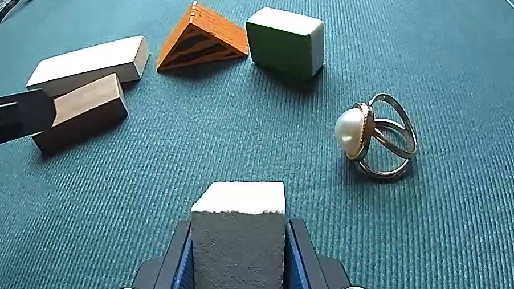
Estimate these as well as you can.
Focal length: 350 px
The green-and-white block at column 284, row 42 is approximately 4 cm in width.
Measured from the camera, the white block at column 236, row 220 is 11 cm away.
